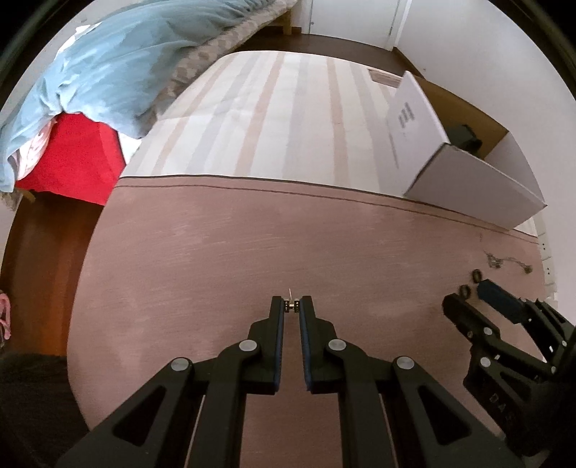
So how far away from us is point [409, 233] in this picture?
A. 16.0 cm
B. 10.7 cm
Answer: A.
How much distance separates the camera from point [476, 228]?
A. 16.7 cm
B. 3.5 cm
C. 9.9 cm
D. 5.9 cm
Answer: A.
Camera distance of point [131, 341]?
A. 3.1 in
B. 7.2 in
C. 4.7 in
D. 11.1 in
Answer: C.
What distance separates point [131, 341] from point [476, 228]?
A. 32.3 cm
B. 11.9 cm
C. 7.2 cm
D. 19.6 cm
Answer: A.
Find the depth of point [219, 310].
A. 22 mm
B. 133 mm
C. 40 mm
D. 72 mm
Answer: B.
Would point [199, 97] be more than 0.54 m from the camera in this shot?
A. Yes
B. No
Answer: B.
